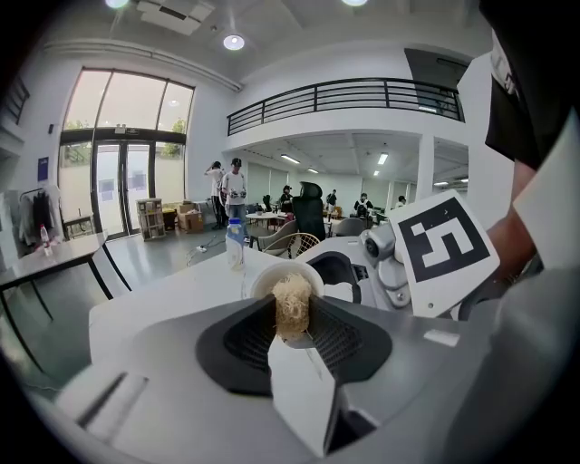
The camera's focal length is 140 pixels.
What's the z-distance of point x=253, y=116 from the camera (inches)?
123.3 inches
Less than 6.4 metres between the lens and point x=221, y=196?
yes
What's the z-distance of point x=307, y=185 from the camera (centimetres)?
123.9 centimetres
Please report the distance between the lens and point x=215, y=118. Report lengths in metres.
3.145 metres
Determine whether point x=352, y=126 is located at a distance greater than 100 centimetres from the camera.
yes
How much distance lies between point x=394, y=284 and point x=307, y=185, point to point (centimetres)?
124.3 centimetres
